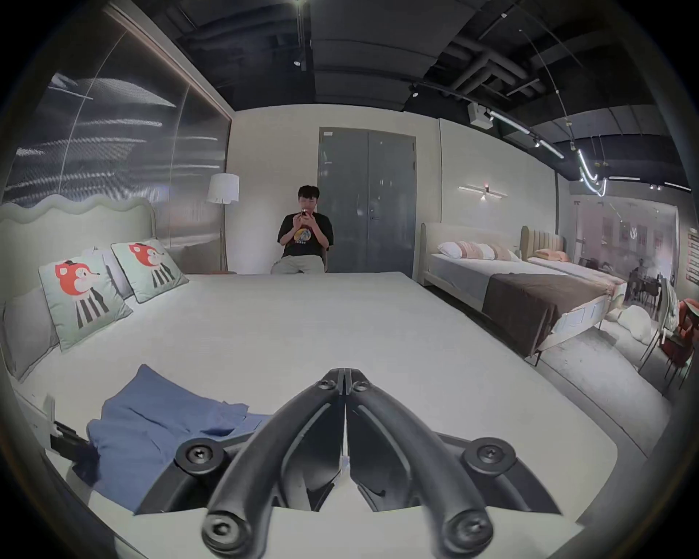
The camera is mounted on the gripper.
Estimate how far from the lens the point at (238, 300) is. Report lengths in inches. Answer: ~32.5 inches.
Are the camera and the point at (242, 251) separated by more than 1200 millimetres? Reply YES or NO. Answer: YES.
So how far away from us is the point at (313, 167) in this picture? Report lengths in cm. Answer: ~260.3 centimetres.
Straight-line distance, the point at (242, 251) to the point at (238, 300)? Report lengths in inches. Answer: ~87.2 inches.
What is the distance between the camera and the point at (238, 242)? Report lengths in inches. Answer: ~105.3 inches.
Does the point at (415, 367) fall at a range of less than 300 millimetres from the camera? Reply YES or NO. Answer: NO.
